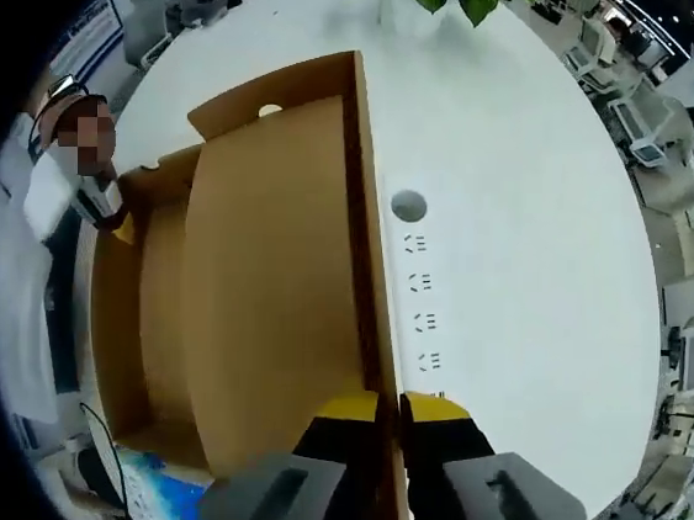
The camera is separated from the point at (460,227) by 284 mm.
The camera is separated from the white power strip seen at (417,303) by 265 mm.
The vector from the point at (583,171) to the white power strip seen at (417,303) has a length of 423 mm.
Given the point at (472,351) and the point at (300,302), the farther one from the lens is the point at (472,351).
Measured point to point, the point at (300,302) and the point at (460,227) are 218 mm apart.
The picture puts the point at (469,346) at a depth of 253 mm.
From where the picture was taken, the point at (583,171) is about 312 mm away.
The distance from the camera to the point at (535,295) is 264 mm.
